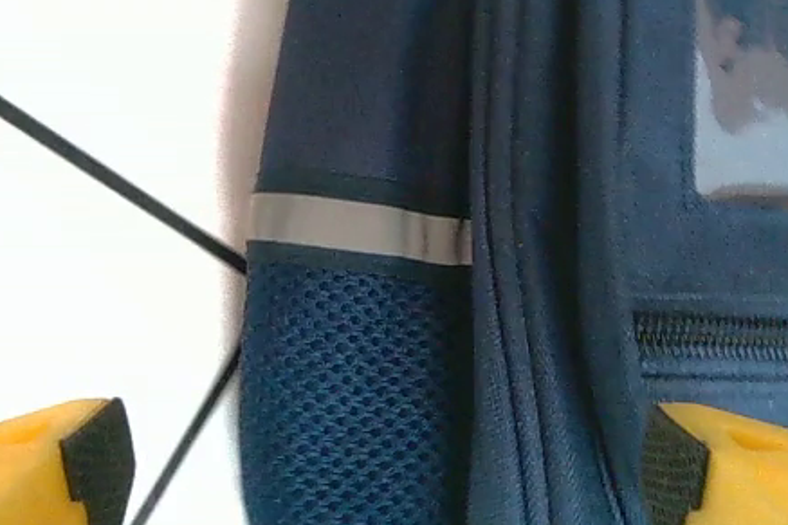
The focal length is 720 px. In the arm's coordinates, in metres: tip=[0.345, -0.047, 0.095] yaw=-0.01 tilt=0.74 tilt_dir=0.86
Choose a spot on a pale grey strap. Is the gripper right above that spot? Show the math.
Pale grey strap: pixel (300, 219)
Spot straight below the gripper: (199, 349)
Offset right in the picture ~ 0.012 m
Offset up in the picture ~ 0.030 m
Picture right, in the arm's axes = (cos(yaw), sin(yaw)) = (cos(-0.01), sin(-0.01)) = (1.000, -0.010)
Picture up, in the arm's axes = (-sin(yaw), cos(yaw)) = (0.010, 1.000)
Move = offset right * picture right + offset up * picture up = 0.012 * (1.000, -0.010) + 0.030 * (0.010, 1.000) = (0.012, 0.030) m
Target = tip + move = (0.345, -0.047) + (0.012, 0.030) = (0.357, -0.017) m
Length of the move = sqrt(0.012**2 + 0.030**2) = 0.032 m
Lined up (within 0.02 m)? 0.032 >= 0.02, so no
